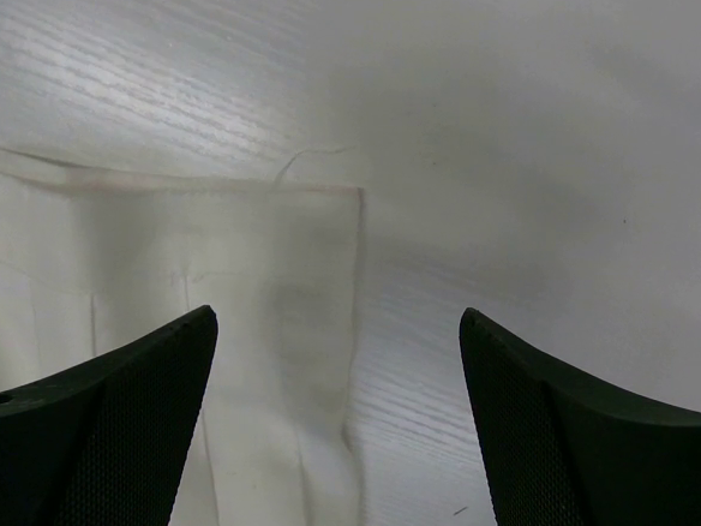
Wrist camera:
is the spot at <123, 302> closer than 80 millimeters to the camera
Yes or no?
no
How far off is the spot at <433, 100> from whoever took this picture? Answer in a sentence.
I'd say 176 millimeters.
Depth reading at the spot at <221, 77>? Answer in a sentence.
Its depth is about 171 millimeters.
What depth would a depth sensor at the camera report for the spot at <22, 121>? Tell me briefly.
173 millimeters from the camera.
depth from camera for the spot at <118, 81>
Answer in a sentence.
That's 170 millimeters.
Is the spot at <485, 55> less than 80 millimeters from the camera? Yes or no?
no
how far away is the spot at <431, 255> from the camera in this shot
Tell me briefly.
Around 192 millimeters.
